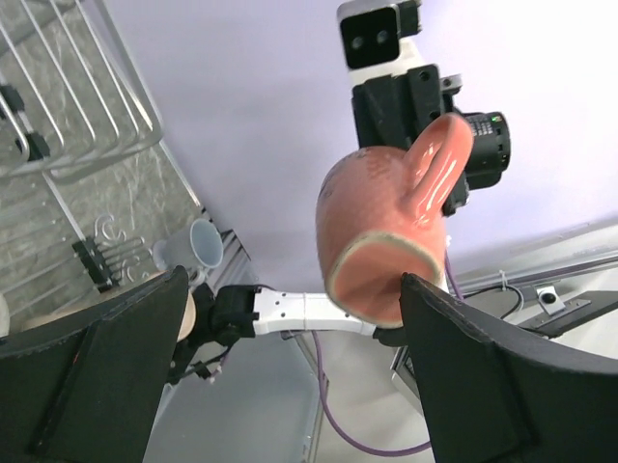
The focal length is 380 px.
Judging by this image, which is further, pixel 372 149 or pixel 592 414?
pixel 372 149

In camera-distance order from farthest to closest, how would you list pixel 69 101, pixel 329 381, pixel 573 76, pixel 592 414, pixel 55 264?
pixel 329 381
pixel 573 76
pixel 69 101
pixel 55 264
pixel 592 414

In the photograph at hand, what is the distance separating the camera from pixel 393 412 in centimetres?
117.3

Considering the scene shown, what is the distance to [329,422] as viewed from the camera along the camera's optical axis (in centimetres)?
105.0

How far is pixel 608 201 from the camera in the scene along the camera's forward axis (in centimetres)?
77.8

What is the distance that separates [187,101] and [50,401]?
30.91 inches

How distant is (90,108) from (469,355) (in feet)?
2.293

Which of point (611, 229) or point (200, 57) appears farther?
point (611, 229)

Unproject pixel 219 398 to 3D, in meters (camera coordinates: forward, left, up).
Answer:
(0.693, 0.162, -0.304)

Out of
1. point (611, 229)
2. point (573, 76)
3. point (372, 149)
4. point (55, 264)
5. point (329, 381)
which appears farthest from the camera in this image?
point (329, 381)

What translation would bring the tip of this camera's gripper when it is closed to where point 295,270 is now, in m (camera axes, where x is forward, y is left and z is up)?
(0.782, 0.023, -0.072)

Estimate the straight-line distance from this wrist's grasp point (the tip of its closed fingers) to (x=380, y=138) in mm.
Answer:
155

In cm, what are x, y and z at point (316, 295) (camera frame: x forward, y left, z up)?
(61.1, -1.4, -10.0)

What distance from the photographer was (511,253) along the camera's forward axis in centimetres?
86.1

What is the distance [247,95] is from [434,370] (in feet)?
2.377

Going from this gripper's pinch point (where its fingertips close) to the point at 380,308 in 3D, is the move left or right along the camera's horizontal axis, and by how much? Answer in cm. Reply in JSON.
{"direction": "right", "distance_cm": 3.6}

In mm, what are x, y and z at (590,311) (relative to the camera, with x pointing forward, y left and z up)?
(671, -508, -139)

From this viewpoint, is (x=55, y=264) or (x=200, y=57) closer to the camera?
(x=55, y=264)

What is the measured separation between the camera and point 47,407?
7.1cm

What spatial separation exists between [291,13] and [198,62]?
201mm

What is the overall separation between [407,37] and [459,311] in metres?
0.252

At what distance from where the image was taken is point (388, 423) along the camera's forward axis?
3.911ft

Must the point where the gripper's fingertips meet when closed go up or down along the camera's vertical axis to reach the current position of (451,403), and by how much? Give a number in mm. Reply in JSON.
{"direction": "down", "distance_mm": 25}

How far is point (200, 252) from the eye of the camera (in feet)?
2.067

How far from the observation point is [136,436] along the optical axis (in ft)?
0.351

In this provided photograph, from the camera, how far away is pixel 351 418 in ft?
3.962

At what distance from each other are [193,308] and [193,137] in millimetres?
490
